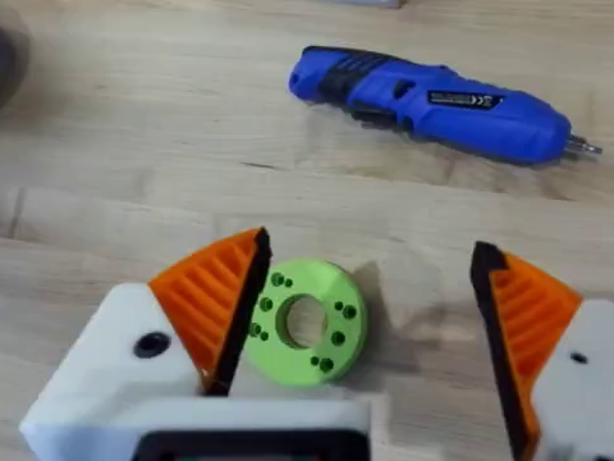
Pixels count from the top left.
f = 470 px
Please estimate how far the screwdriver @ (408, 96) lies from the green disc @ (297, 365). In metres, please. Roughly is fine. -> approximately 0.20 metres
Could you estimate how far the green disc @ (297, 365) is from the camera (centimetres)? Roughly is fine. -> approximately 32 centimetres
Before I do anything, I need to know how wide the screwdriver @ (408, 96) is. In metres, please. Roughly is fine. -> approximately 0.05 metres
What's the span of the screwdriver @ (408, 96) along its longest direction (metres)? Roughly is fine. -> approximately 0.23 metres
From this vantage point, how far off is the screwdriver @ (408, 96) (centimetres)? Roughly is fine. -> approximately 32 centimetres
